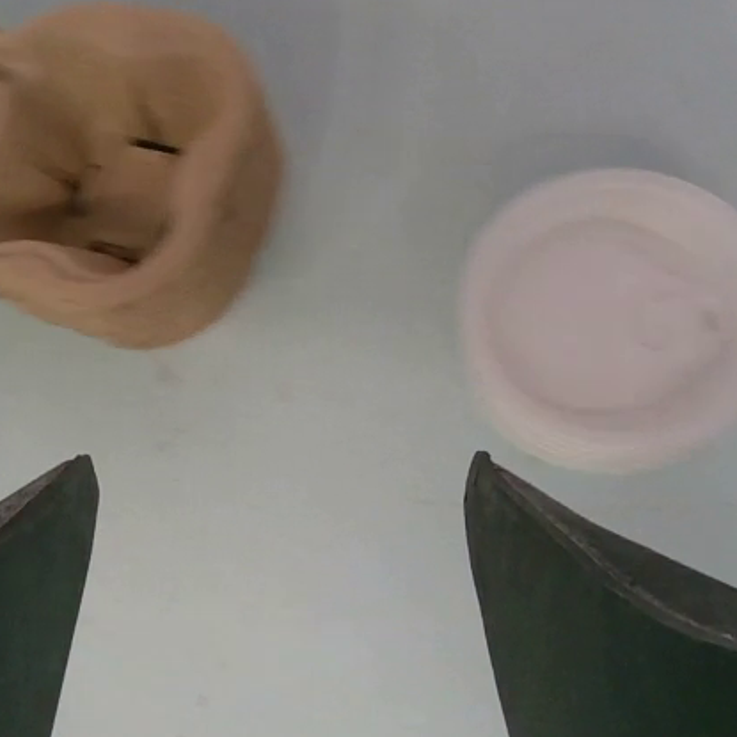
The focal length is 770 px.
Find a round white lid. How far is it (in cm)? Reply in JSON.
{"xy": [620, 315], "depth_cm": 24.2}
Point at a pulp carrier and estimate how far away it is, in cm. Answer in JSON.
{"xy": [6, 199], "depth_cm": 27.3}
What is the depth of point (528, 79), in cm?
31.1
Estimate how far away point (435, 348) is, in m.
0.292
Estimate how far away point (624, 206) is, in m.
0.246
